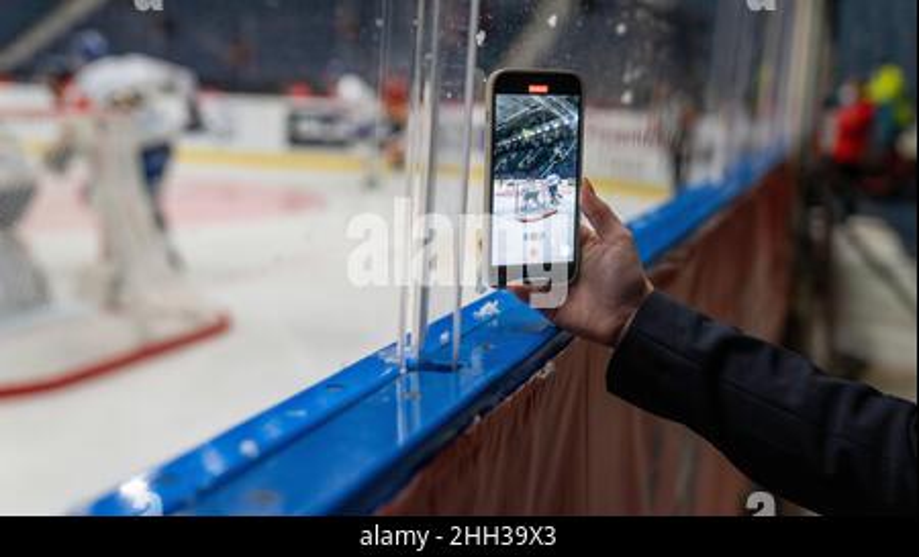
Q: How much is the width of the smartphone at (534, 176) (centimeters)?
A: 6.5 cm.
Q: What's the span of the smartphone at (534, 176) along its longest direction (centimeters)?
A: 14.8 cm.
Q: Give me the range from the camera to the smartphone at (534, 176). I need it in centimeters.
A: 106.3 cm.
